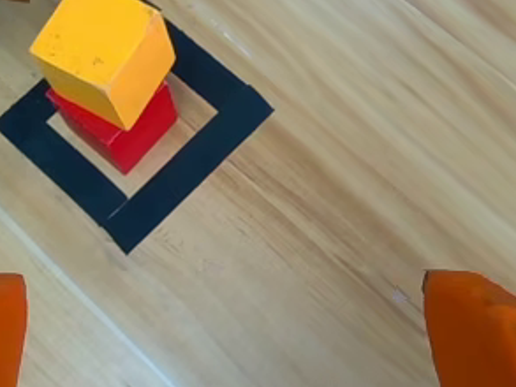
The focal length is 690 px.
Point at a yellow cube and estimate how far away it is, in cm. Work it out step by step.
Location: (103, 50)
Endpoints: (53, 16), (157, 85)
Apparent span = sqrt((157 - 53)^2 + (85 - 16)^2) = 125 px
Real span ≈ 5.1 cm
Depth = focal length * real span / apparent span = 690 * 5.1 / 125 = 28.2 cm
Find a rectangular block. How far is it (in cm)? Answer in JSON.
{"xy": [122, 146], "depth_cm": 32.1}
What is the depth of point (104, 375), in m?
0.323
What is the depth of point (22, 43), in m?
0.366
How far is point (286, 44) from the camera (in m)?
0.349
